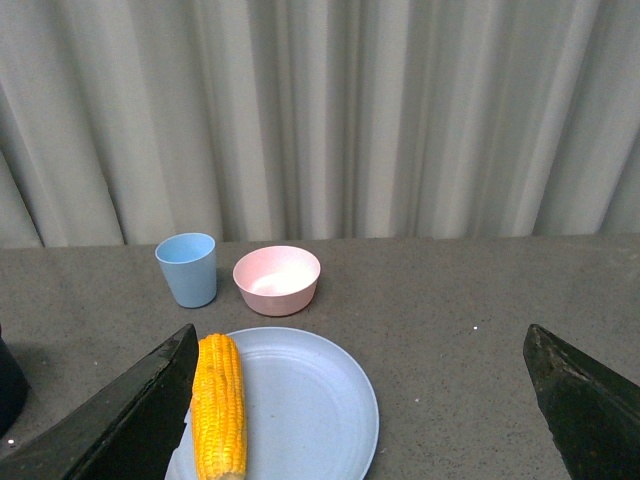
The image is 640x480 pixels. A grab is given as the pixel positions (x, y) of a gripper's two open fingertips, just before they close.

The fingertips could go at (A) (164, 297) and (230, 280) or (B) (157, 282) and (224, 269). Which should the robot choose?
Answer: B

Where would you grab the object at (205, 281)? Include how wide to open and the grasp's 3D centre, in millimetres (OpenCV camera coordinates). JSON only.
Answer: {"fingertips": [[161, 286], [224, 269]], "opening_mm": 83, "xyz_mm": [-167, 44, 525]}

